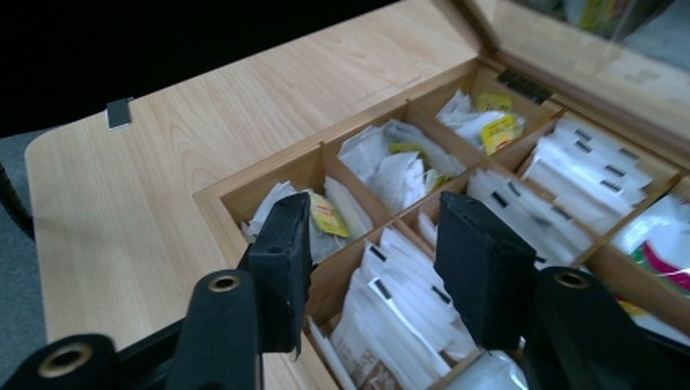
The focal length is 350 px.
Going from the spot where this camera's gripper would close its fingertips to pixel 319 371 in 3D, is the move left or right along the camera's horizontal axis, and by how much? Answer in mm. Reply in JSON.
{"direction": "left", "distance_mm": 18}

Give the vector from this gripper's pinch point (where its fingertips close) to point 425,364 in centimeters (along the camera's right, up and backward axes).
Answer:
(2.3, -5.8, -2.6)

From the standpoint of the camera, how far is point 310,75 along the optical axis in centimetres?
39.2

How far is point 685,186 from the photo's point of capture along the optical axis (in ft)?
0.602

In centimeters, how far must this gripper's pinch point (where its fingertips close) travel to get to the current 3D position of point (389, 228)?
6.4

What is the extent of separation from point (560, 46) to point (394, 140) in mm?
109

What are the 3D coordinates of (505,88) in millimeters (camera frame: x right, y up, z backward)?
(114, 76, -248)

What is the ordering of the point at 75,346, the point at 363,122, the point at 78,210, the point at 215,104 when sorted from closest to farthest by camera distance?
the point at 75,346, the point at 363,122, the point at 78,210, the point at 215,104

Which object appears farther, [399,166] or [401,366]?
[399,166]

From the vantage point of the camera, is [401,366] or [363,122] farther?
[363,122]

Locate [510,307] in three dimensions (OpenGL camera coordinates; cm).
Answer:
(3.2, -2.1, -6.7)

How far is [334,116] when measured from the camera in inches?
13.61

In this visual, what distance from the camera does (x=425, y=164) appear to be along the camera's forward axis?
0.212 m

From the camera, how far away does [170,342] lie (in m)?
0.066

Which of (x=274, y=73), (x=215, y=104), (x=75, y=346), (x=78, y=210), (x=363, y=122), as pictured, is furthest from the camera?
(x=274, y=73)

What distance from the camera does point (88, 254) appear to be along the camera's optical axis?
0.263 meters

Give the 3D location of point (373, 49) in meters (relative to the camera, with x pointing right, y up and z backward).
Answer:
(0.035, 0.174, -0.418)

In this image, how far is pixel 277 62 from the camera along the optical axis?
41.4 centimetres

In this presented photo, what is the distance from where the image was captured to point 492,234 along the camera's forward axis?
2.74 inches

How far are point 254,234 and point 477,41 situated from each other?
197 millimetres

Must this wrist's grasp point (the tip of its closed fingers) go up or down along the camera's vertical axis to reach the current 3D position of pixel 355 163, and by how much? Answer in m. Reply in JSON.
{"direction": "up", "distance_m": 0.030}

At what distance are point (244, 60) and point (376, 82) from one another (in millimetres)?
164

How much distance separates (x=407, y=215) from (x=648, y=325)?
11.0cm

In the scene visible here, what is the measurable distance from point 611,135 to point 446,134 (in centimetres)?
9.6

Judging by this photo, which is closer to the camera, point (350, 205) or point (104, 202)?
point (350, 205)

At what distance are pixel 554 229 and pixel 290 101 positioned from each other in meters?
0.276

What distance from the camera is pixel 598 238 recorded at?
164mm
